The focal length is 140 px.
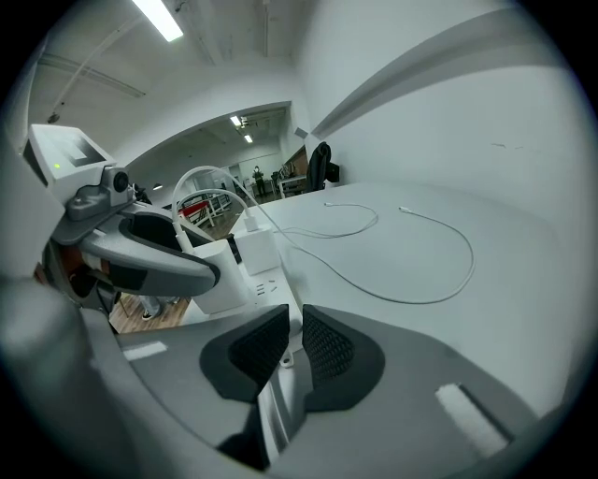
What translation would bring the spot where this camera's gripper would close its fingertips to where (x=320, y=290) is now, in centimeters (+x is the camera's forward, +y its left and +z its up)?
(6.3, -3.4, -1.5)

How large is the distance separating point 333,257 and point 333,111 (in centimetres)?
179.0

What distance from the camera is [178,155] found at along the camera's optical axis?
4.11 m

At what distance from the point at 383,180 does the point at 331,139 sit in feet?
3.97

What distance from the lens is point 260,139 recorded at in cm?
467.6

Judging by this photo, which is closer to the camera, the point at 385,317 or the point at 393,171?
the point at 385,317

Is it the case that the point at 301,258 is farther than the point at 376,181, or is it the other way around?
the point at 376,181

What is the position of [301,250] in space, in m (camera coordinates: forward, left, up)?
(0.265, -0.003, -0.026)

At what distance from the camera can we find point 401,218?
0.30m

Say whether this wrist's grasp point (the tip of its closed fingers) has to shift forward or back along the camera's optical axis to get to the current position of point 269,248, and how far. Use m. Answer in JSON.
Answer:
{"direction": "forward", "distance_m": 0.063}

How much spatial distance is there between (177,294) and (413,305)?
21.6cm

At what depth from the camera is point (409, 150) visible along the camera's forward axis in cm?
73.6

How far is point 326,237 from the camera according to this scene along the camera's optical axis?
11.42 inches

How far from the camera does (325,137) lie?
6.436ft

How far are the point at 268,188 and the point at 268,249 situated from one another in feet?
18.85

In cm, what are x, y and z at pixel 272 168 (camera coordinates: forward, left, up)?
(517.9, 108.5, 268.0)

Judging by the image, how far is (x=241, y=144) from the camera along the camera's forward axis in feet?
15.15

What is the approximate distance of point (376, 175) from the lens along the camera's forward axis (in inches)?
46.72

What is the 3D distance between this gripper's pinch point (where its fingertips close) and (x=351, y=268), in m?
0.12

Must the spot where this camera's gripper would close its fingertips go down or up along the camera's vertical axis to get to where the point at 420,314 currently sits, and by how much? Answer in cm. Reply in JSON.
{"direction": "down", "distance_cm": 2.7}

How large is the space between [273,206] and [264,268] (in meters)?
0.56

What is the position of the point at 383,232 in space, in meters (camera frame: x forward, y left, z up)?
(0.259, -0.170, 0.008)

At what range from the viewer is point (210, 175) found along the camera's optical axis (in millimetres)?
4977

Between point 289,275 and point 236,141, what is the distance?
6.19m

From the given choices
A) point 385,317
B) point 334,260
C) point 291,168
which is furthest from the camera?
point 291,168

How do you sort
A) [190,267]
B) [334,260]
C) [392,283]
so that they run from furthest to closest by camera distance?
1. [334,260]
2. [392,283]
3. [190,267]
